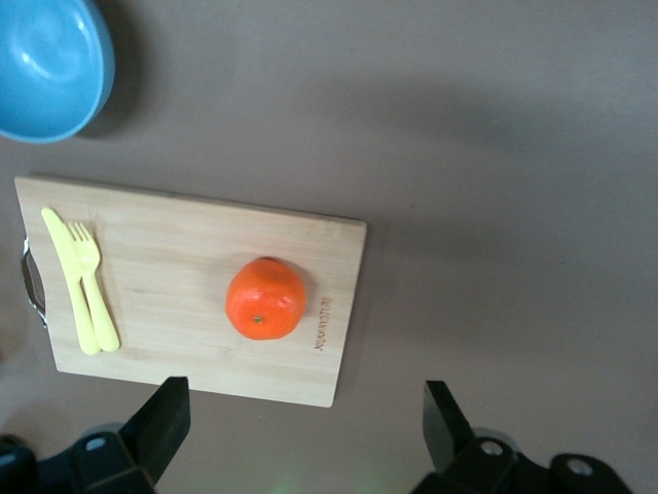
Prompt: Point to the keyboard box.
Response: Not found.

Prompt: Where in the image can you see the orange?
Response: (265, 298)

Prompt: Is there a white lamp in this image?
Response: No.

